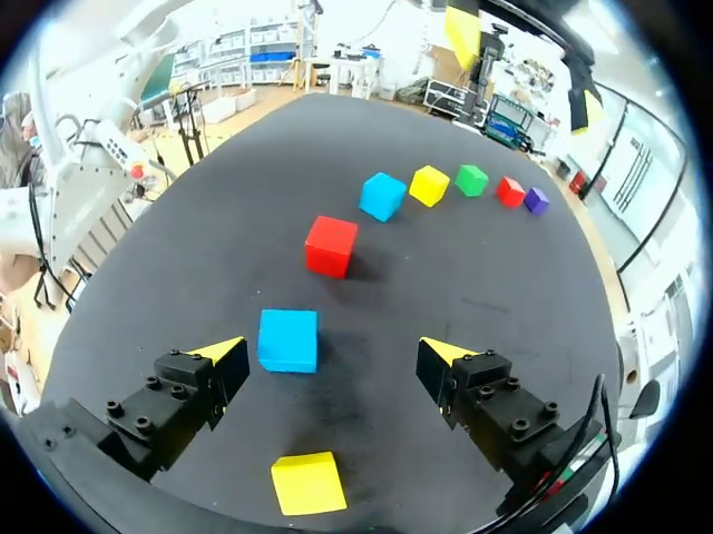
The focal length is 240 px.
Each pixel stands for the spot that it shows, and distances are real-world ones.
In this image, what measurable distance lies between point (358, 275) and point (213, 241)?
128 millimetres

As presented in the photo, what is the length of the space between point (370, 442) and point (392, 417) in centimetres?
2.1

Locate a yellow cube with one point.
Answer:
(309, 484)

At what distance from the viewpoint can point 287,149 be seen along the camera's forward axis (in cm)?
28.9

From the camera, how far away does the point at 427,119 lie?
1.447 ft

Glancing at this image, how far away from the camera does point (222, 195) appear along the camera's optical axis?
22.4 centimetres

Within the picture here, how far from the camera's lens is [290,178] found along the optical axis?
0.812 feet

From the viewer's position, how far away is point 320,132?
0.329 metres

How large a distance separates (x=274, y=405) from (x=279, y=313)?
0.191 ft

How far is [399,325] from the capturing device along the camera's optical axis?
156mm

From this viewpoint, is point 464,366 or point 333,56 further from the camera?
point 333,56

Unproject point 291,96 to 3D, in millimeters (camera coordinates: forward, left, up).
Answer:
(2930, 754, 2491)

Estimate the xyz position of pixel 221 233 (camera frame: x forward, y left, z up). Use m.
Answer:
(0.192, 0.107, 0.023)

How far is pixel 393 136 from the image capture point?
34.7cm

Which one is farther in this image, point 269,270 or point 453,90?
point 453,90

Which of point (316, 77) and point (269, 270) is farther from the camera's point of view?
point (316, 77)

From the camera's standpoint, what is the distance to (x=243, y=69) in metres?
2.694

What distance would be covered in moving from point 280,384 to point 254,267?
0.090m
